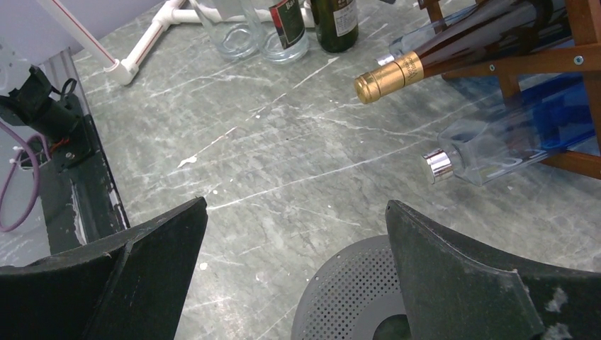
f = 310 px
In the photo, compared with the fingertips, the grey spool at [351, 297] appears lower.
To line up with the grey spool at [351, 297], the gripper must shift right.
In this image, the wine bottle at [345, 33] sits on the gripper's right.
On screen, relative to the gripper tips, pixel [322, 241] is lower.
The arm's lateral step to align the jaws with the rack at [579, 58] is 0.231 m right.
